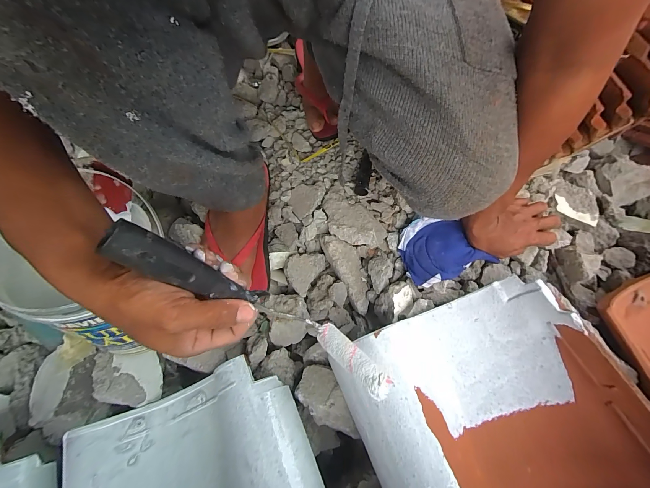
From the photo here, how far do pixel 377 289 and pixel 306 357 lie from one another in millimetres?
163

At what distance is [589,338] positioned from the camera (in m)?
0.344

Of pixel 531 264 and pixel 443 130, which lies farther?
pixel 531 264

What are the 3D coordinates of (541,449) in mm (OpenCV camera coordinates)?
(266, 252, 349)

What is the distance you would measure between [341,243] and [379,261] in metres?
0.073

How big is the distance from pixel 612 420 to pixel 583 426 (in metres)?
0.029

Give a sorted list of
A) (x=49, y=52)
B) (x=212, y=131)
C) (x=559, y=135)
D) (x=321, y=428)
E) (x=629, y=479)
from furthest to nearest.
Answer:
(x=321, y=428) > (x=629, y=479) > (x=559, y=135) > (x=212, y=131) > (x=49, y=52)

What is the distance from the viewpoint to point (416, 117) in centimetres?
26.9

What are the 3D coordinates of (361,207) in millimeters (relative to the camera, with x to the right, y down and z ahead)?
(63, -63, 494)

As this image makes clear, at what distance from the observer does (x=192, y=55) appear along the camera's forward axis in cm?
18.7

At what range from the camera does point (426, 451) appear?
0.327m

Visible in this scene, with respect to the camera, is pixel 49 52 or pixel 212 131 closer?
pixel 49 52

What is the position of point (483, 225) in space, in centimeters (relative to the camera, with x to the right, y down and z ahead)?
(23.6, -2.8, 42.3)

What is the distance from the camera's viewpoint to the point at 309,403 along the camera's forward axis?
42.4 centimetres

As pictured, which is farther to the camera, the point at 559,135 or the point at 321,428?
the point at 321,428

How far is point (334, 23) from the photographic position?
0.825 feet

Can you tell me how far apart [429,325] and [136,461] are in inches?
18.72

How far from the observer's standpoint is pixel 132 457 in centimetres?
42.0

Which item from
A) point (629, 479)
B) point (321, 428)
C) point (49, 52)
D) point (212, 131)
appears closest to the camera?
point (49, 52)

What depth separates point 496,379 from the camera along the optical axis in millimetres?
384

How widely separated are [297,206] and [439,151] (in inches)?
11.94

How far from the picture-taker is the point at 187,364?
0.485 meters

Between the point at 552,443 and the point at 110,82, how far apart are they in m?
0.558
